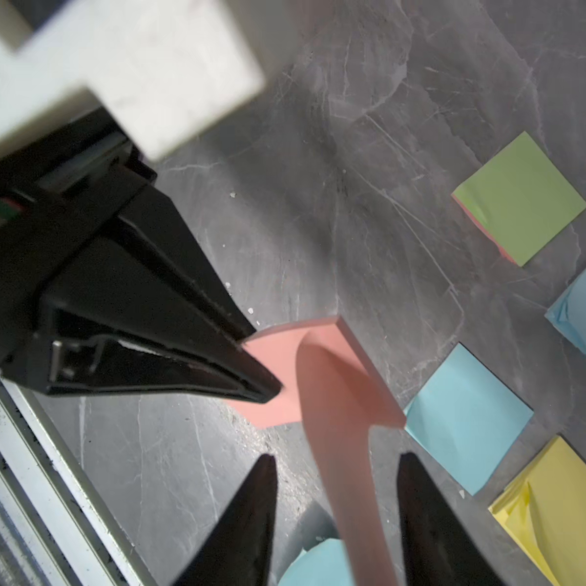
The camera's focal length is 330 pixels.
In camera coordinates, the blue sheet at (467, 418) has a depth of twenty-six centimetres.
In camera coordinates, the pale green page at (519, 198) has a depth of twenty-six centimetres.
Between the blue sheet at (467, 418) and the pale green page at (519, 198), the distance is seventeen centimetres.
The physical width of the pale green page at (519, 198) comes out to eight centimetres.
